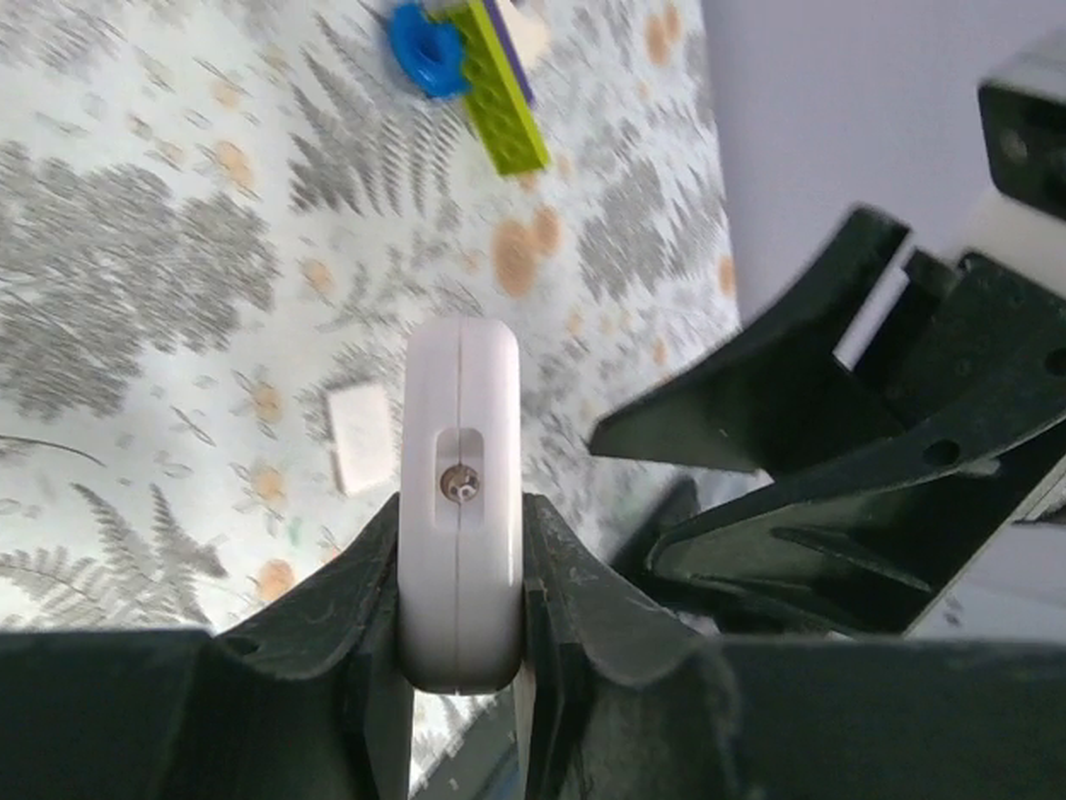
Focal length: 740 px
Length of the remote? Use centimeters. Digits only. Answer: 5.3
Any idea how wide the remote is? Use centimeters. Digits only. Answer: 1.7
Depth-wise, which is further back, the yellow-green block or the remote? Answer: yellow-green block
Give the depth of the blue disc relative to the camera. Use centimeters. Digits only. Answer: 36.0
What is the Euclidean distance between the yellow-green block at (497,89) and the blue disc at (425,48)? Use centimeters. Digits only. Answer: 4.5
